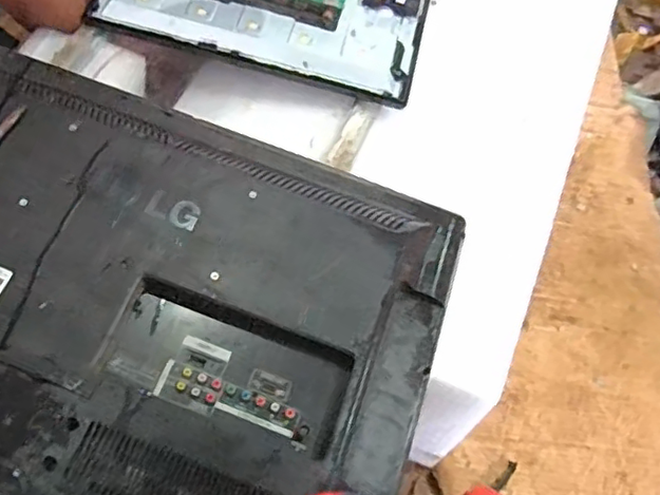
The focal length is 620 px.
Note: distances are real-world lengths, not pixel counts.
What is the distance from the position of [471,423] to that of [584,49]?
553mm

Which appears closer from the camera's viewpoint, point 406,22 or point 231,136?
point 231,136

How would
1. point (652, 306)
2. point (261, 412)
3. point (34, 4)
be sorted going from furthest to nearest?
point (652, 306)
point (34, 4)
point (261, 412)

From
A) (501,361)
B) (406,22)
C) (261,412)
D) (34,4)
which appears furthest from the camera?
(406,22)

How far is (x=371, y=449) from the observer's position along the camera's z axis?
1.808 ft

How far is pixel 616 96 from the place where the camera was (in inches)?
54.28

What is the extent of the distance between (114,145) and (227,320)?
215 millimetres

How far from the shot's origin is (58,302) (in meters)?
0.52

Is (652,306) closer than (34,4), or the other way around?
(34,4)

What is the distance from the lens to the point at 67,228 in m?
0.56

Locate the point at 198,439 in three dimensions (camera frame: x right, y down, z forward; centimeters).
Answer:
(-10.9, 15.8, 48.8)

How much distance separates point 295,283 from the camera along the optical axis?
1.909ft

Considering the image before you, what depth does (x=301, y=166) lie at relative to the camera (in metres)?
0.67

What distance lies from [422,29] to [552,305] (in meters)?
0.51

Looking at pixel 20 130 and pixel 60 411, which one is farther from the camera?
pixel 20 130

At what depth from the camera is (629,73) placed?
141.4 centimetres

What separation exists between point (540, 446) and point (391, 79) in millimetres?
558

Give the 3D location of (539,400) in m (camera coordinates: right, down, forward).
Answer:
(0.306, 0.232, 0.969)

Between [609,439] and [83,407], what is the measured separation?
77.0 centimetres

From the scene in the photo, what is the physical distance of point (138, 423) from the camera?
0.48 metres

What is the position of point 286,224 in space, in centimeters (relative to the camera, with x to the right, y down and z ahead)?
(-4.6, -2.2, 61.3)

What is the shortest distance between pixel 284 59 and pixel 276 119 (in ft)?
0.26

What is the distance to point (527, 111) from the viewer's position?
858mm
